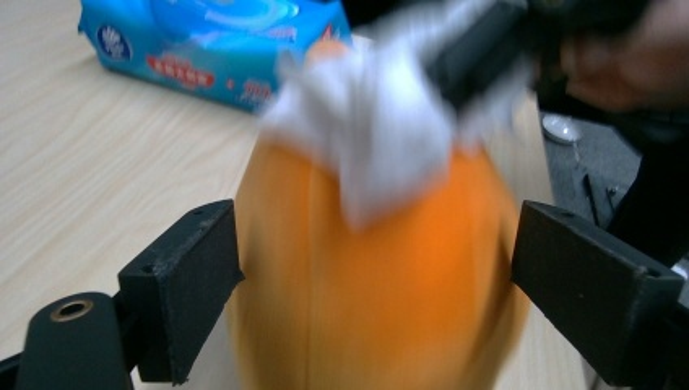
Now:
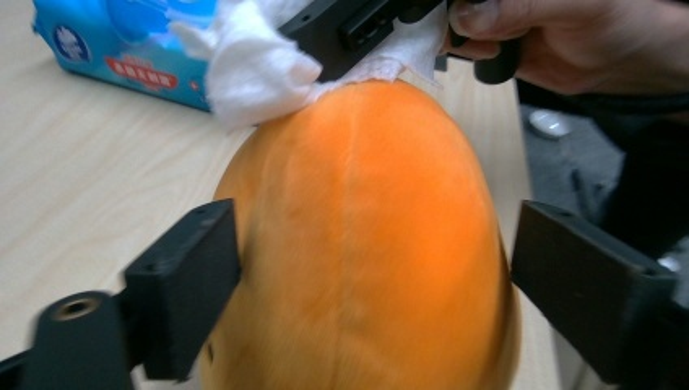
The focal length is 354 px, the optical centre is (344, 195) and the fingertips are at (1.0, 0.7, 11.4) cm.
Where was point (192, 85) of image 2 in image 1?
[228, 84]
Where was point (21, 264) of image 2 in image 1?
[78, 247]
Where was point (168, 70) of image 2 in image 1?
[206, 70]
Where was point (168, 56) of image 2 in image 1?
[207, 56]
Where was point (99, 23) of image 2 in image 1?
[144, 25]
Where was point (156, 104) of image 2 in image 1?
[192, 101]
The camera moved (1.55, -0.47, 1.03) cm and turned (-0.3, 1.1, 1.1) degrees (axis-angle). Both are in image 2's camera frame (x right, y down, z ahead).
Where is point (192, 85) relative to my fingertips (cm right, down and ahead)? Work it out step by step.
Same point in image 1: (228, 84)
Lens distortion: small
Corrected for the turn = (228, 84) rotated by (0.3, -1.1, -1.1) degrees = (218, 84)
Shift in x = 218 - 192 = 26 px
Pixels from centre = 218 - 344 = -126 px
Depth = (focal length * move right - pixels from centre * move ahead) / shift = (354 * 1.55 - (-126) * 1.03) / 26 = (548.7 - (-129.78)) / 26 = 678.48 / 26 = 26.1 cm
Right of the camera = (x - centre x) * depth / focal length = (192 - 344) * 26.1 / 354 = -11.2 cm
Down from the camera = (y - centre y) * depth / focal length = (85 - 195) * 26.1 / 354 = -8.1 cm
Offset = (right, down, depth) - fingertips = (-11.2, -8.1, 26.1) - (1.0, 0.7, 11.4) = (-12.2, -8.8, 14.7) cm
If I closed now, would that point be between the fingertips? no
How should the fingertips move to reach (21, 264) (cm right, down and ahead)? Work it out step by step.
Same point in image 1: (78, 247)
Lens distortion: small
Corrected for the turn = (78, 247) rotated by (0.3, -1.1, -1.1) degrees = (68, 251)
Shift in x = 68 - 21 = 47 px
Pixels from centre = 68 - 344 = -276 px
Depth = (focal length * move right - pixels from centre * move ahead) / shift = (354 * 1.55 - (-276) * 1.03) / 47 = (548.7 - (-284.28)) / 47 = 832.98 / 47 = 17.7 cm
Right of the camera: about -16.3 cm
Down from the camera: about 3.5 cm
Offset = (right, down, depth) - fingertips = (-16.3, 3.5, 17.7) - (1.0, 0.7, 11.4) = (-17.3, 2.8, 6.3) cm
If I closed now, would that point be between the fingertips? no
